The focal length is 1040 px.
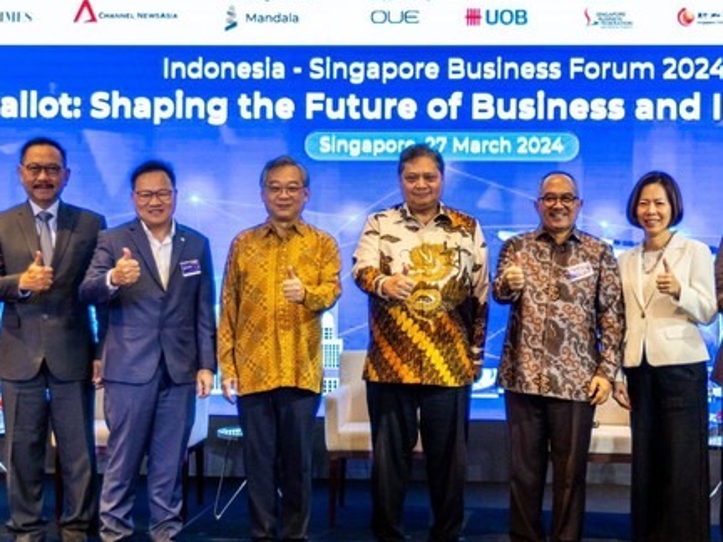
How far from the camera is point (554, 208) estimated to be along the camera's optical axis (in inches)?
143

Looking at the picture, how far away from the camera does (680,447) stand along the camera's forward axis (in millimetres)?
3574

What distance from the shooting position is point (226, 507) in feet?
16.5

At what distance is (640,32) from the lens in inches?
216

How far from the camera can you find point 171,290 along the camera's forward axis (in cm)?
369

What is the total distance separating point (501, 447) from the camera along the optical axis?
5692mm

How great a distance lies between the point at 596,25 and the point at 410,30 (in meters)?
0.98

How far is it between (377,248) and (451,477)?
2.83ft

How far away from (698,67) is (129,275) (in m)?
3.45

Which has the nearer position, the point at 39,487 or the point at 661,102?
the point at 39,487

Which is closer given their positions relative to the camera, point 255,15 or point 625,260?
point 625,260

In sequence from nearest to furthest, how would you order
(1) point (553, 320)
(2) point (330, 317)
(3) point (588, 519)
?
(1) point (553, 320) → (3) point (588, 519) → (2) point (330, 317)

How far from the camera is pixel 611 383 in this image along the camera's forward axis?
3.60 meters

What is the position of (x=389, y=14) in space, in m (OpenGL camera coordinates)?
(0.15, 1.38, -5.58)

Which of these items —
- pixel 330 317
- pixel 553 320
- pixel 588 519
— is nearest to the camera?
pixel 553 320

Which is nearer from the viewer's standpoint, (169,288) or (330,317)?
(169,288)

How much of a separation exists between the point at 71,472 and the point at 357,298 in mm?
2256

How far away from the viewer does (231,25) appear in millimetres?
5638

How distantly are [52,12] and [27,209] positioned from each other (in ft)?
7.64

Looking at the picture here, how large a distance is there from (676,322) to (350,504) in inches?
87.7

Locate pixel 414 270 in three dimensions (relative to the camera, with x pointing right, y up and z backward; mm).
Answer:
(186, 3, -3672)

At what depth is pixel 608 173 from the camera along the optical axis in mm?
5604

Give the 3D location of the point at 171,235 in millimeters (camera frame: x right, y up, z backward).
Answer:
(-692, 131, -3776)
